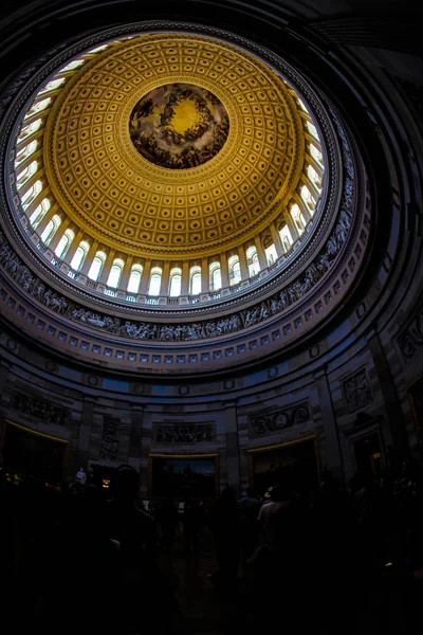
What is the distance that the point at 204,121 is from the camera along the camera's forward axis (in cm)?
2867

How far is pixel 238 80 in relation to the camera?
2581 cm

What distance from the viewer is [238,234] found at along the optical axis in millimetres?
29219

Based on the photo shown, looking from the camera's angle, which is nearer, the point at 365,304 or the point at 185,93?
the point at 365,304

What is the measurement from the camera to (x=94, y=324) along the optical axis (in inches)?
952

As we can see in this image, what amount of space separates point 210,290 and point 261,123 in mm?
13081

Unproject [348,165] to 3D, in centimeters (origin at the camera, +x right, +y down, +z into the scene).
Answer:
(660, -731, 1738)

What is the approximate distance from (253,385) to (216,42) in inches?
869

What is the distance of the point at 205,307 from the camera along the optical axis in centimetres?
2577

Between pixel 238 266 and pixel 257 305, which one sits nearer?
pixel 257 305

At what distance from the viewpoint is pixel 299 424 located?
1836 centimetres

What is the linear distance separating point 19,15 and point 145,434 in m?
19.3

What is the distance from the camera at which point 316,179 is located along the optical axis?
23.6 metres

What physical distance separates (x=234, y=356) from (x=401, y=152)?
15.3m

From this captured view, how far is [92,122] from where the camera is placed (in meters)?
26.7

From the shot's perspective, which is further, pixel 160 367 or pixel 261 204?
pixel 261 204

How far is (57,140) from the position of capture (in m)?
25.2

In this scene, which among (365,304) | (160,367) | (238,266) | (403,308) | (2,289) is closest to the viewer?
(403,308)

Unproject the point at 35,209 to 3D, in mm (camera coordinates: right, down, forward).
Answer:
(-11924, -7341, 24422)

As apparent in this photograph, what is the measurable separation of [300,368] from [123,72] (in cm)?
2334

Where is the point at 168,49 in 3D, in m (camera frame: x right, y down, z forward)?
(-2.91, -18.22, 24.52)

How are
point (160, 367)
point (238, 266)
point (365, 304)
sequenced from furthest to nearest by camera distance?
1. point (238, 266)
2. point (160, 367)
3. point (365, 304)

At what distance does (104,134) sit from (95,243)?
8.39m
